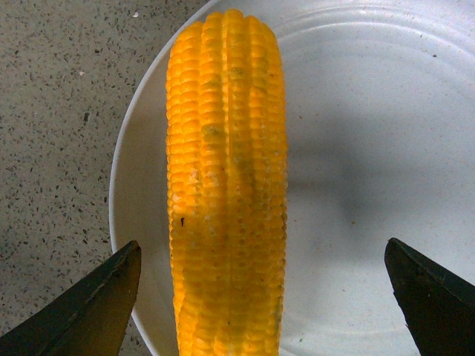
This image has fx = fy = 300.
Suppose the photo fades out column by column, beginning on the right. Is the plate at (380, 72) gone before the middle of the picture?
yes
Is a left pan the correct fix for the plate at (380, 72) being off-centre?
no
